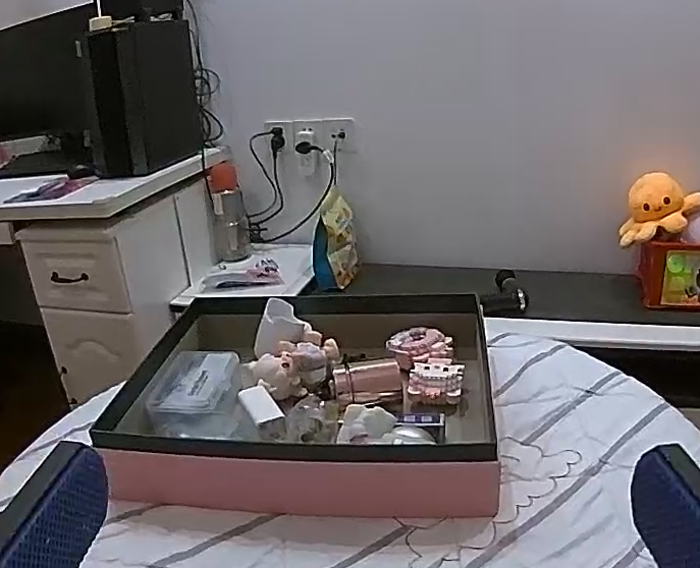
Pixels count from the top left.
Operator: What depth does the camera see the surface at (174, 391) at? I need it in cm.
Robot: 49.7 cm
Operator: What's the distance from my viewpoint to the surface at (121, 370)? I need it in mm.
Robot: 1415 mm
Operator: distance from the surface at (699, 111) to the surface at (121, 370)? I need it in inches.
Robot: 59.5 in
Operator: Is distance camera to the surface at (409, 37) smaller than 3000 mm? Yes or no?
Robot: yes
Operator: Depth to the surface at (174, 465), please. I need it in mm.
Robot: 402 mm
